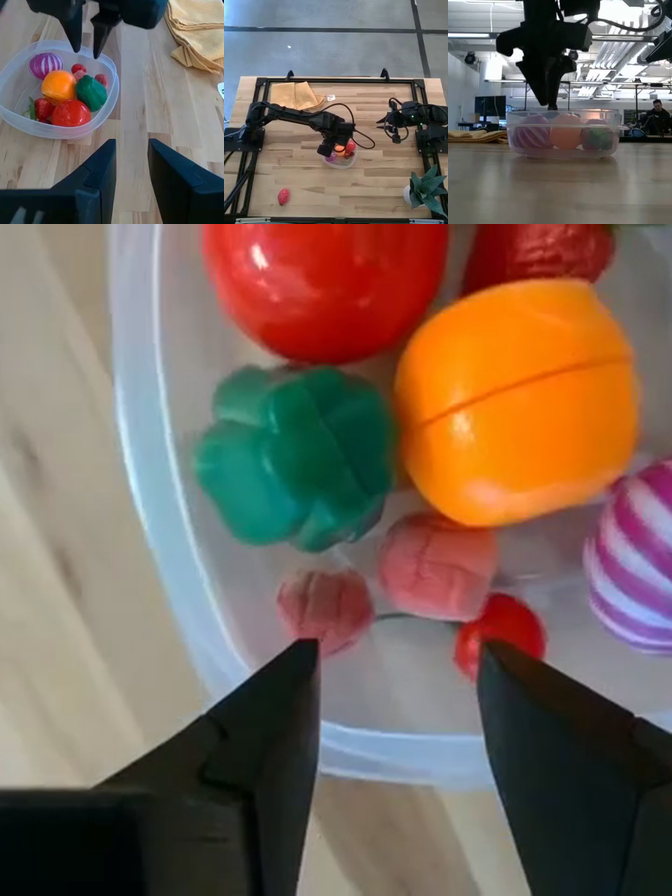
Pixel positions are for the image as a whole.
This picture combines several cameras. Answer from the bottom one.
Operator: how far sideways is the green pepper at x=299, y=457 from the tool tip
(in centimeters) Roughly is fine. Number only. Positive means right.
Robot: -2
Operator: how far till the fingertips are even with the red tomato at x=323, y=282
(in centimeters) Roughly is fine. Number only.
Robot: 3
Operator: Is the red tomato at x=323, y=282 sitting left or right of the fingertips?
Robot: left
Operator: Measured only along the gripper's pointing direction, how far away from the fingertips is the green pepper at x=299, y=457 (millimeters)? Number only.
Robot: 23
